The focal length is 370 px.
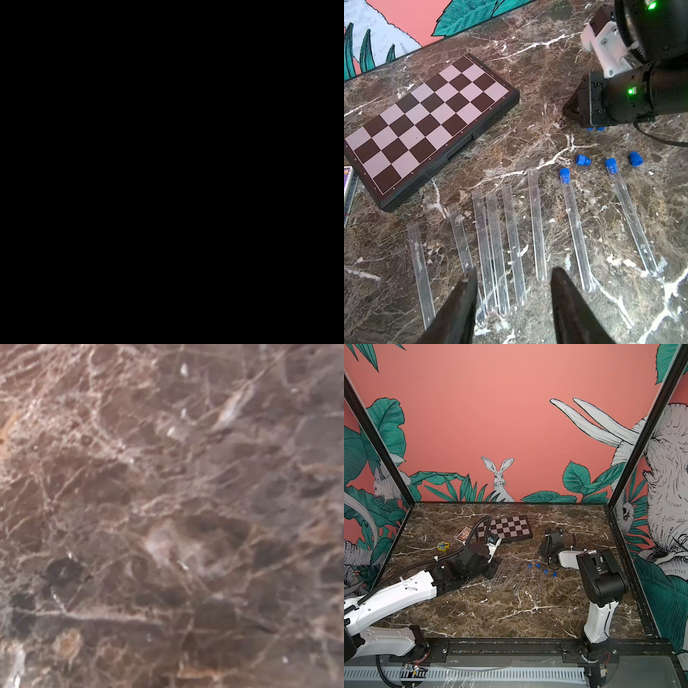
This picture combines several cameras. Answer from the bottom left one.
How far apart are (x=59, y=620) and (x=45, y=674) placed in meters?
0.015

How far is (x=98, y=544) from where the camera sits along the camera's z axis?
0.342 ft

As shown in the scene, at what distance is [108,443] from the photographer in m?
0.111

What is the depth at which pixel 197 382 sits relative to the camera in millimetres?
113

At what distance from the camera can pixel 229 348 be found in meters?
0.114

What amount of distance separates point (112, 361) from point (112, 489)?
0.037 metres

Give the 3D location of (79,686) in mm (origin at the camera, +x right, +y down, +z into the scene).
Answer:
(-24, 43, 96)

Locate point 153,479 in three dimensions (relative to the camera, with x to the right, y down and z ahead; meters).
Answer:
(-0.006, -0.009, 0.107)

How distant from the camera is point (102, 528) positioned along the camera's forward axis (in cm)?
10.5

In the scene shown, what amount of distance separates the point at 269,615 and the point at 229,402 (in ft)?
0.171

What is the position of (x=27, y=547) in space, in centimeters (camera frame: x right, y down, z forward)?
(-4.3, 0.9, 10.5)

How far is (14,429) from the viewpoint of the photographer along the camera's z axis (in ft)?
0.372

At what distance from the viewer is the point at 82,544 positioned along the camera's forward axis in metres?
0.104

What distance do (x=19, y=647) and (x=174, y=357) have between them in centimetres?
8.9

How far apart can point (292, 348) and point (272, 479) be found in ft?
0.106

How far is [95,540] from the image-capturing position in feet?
0.343

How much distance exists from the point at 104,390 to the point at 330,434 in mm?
58

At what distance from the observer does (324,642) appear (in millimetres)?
98
